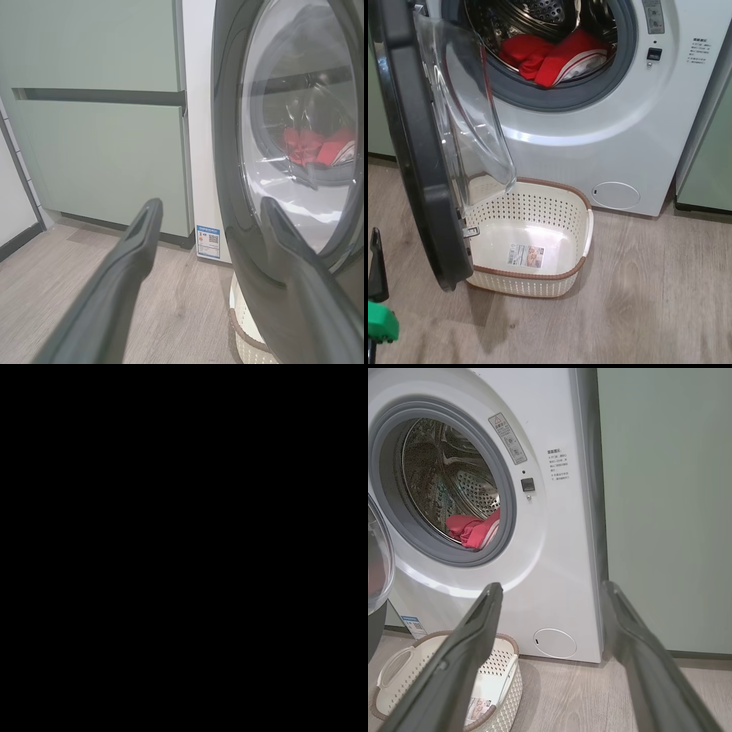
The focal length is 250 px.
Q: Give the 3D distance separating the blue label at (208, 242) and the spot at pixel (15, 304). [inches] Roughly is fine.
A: 22
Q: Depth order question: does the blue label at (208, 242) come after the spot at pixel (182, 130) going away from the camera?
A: yes
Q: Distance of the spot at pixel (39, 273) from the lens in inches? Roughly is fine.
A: 33
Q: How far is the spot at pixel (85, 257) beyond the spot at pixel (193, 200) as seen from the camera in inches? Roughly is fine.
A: 7
